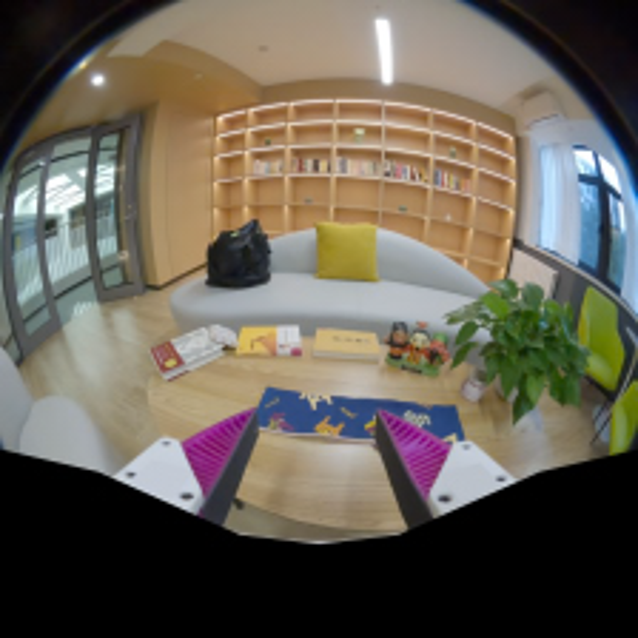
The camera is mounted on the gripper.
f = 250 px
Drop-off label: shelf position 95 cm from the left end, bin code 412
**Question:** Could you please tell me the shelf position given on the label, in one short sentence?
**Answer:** The shelf position on the label is 95 cm from the left end.

**Question:** Depth ordering question: pixel (x=132, y=385) in front of pixel (x=394, y=183) relative to the camera? Return a boolean.
**Answer:** true

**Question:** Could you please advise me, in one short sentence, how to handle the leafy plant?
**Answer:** Please hold it by its container and move it slowly, keeping it upright so the leaves aren't damaged.

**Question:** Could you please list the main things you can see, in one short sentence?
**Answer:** I can see a sofa with a cushion and a bag, a bookcase, a table with books, figurines and a blue patterned cloth or mat, a leafy plant, and some chairs.

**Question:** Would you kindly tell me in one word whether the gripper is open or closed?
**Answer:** Open

**Question:** Need the closer of the point at (x=314, y=471) and the table at (x=320, y=365) to the camera.
**Answer:** the point at (x=314, y=471)

**Question:** Of pixel (x=286, y=232) and the books at (x=192, y=351), which one is farther from the camera?
**Answer:** pixel (x=286, y=232)

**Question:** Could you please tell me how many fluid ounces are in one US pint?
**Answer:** 16 US fluid ounces

